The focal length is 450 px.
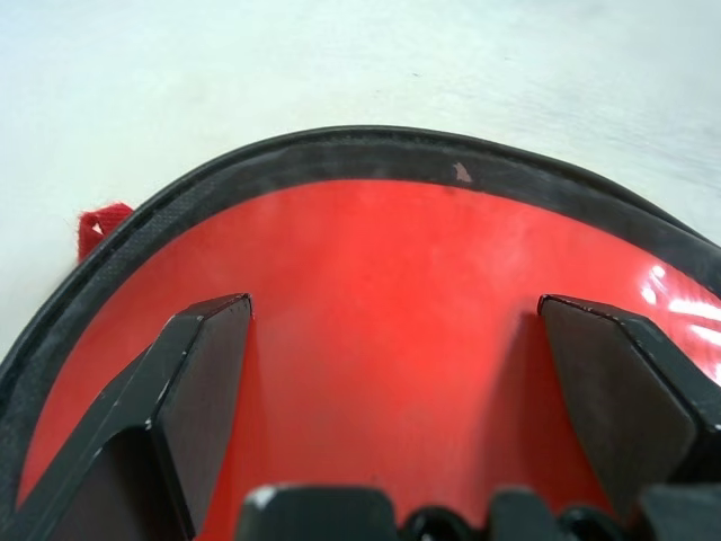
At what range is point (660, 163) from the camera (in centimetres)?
16.2

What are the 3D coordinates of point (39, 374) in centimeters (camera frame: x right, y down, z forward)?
(-7.1, 2.2, 9.6)

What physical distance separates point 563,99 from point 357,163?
0.350ft

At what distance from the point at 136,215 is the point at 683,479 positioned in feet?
0.42

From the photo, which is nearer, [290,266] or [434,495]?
[434,495]

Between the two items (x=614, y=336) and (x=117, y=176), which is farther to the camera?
(x=117, y=176)

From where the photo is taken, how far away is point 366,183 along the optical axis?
13.3cm

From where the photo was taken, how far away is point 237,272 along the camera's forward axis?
11.6 centimetres

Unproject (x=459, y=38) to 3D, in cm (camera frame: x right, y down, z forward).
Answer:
(4.7, -11.5, 21.6)

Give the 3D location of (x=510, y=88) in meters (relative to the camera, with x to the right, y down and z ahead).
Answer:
(0.063, -0.080, 0.190)

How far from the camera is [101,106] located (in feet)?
0.57

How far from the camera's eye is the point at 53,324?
0.10m

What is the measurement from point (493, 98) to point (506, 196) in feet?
0.25

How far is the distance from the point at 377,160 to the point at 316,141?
2.1 cm

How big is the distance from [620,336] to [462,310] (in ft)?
0.13

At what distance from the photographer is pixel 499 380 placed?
100 millimetres

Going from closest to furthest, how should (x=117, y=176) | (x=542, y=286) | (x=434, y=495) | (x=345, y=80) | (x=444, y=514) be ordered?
(x=444, y=514) < (x=434, y=495) < (x=542, y=286) < (x=117, y=176) < (x=345, y=80)

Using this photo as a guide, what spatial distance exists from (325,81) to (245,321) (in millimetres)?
128

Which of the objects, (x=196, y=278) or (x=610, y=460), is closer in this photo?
(x=610, y=460)

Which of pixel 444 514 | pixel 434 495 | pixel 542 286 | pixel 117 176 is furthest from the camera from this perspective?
pixel 117 176

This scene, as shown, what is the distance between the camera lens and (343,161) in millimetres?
138

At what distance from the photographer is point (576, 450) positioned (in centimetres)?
9.0

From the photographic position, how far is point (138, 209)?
0.12 m
